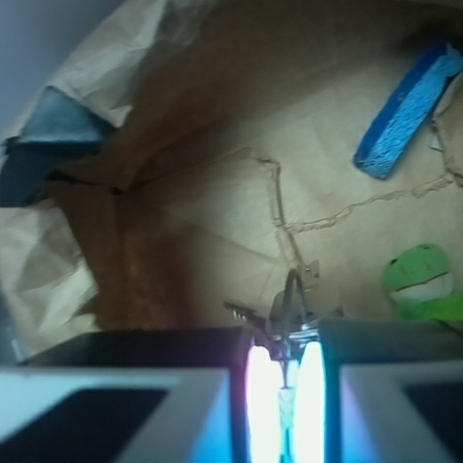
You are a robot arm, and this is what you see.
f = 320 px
In the real world, the longest dimension of the blue sponge is about eight centimetres.
The blue sponge is roughly two centimetres across.
As for the blue sponge and the brown paper bag, the farther away is the brown paper bag.
